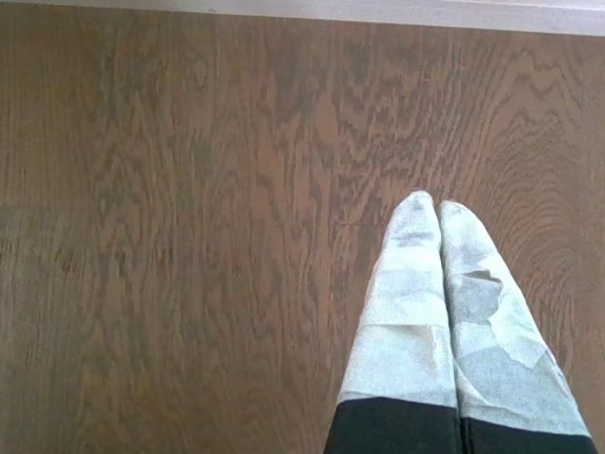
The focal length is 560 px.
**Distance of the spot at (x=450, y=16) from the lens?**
about 0.564m

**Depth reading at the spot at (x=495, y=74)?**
about 0.570m

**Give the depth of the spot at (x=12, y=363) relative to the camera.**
about 0.616m

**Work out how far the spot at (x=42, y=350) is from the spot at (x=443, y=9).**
about 0.538m

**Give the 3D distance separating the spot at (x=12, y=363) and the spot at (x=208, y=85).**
about 0.351m

